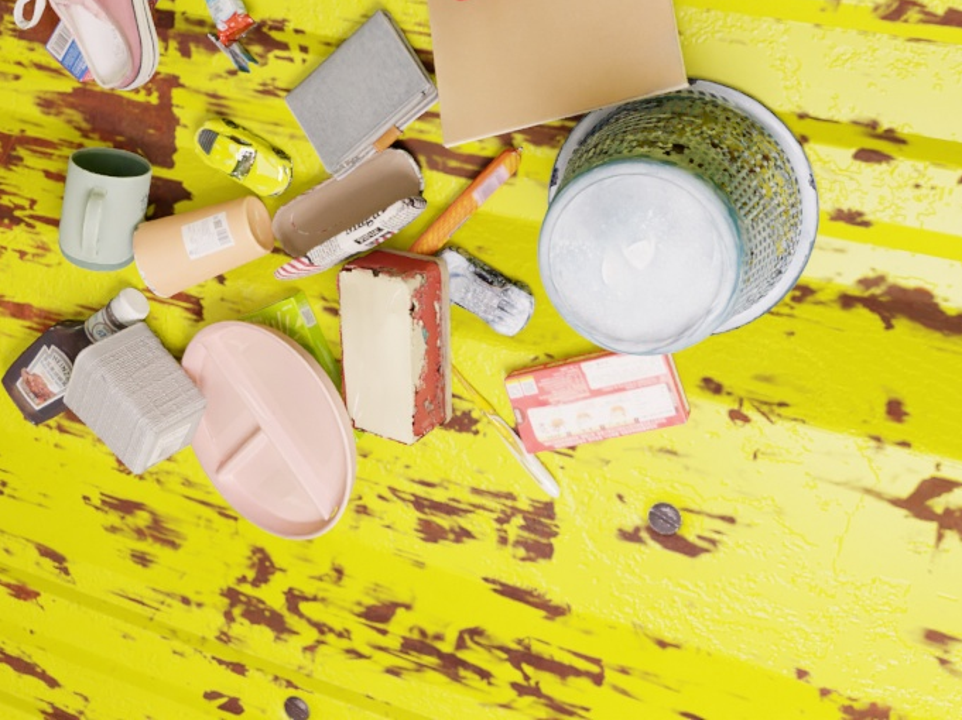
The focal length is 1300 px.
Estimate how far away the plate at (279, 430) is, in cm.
126.7
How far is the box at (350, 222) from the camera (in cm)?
119.0
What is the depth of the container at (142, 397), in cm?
130.0
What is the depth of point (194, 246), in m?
1.222
